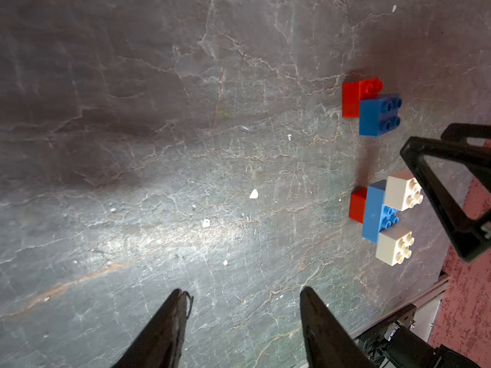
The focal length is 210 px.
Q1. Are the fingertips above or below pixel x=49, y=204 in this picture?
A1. In the picture, the fingertips are below pixel x=49, y=204.

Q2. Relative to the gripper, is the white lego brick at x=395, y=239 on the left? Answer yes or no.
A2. No

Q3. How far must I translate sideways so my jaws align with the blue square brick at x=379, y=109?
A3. I'd say 12 cm to the right.

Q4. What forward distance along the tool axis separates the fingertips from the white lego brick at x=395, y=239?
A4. Roughly 11 cm ahead of the tips.

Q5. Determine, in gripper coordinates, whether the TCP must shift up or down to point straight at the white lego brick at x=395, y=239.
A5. Move the gripper down.

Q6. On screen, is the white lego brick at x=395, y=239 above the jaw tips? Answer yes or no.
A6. Yes.

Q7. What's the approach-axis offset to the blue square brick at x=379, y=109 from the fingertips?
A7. About 13 cm, forward only.

